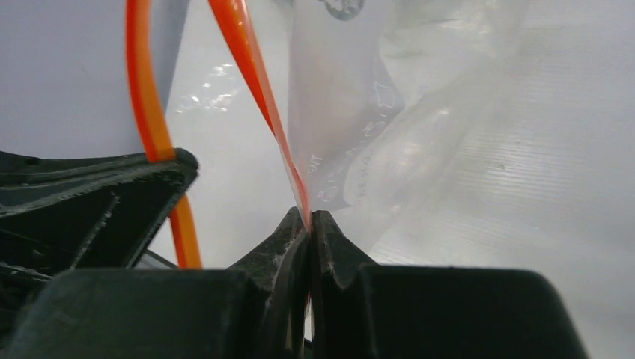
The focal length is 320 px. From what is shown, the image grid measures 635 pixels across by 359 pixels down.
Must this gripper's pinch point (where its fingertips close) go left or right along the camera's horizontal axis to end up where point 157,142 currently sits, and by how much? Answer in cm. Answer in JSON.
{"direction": "left", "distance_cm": 7.4}

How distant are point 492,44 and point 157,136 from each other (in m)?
0.324

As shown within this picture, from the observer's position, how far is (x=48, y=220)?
0.148 metres

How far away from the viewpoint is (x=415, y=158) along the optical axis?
0.348 meters

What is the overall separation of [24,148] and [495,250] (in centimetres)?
61.3

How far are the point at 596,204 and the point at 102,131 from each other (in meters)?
0.650

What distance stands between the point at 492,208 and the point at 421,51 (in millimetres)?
185

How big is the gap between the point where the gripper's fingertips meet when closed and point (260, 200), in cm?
31.3

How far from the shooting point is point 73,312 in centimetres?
3.1

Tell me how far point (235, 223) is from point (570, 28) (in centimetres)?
44.2

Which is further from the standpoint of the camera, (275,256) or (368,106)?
(368,106)

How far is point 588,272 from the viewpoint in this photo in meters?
0.268

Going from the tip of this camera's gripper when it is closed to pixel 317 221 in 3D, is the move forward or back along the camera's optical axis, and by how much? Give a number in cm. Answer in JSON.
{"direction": "back", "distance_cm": 1.9}

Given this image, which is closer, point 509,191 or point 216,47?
point 509,191

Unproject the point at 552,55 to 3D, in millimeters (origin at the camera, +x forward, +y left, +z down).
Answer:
(295, -219, -113)

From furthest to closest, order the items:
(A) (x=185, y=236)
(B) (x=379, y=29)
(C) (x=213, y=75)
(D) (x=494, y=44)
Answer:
(C) (x=213, y=75) → (B) (x=379, y=29) → (D) (x=494, y=44) → (A) (x=185, y=236)

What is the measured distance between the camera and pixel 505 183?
1.000 feet

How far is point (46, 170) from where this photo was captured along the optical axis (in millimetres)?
164

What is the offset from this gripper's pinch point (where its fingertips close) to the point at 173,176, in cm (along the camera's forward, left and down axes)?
(0.8, 6.7, -1.9)

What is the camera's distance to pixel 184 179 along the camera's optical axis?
0.160m

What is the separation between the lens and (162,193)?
0.524 ft

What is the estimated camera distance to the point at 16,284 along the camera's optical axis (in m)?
0.153

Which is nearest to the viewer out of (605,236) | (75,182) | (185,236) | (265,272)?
(265,272)

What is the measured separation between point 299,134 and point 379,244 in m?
0.169

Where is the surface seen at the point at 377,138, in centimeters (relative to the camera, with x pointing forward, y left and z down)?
(37.0, -7.2, -4.5)

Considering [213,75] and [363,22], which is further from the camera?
[213,75]

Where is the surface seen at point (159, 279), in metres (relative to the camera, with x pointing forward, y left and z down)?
(0.034, 0.016, 0.011)
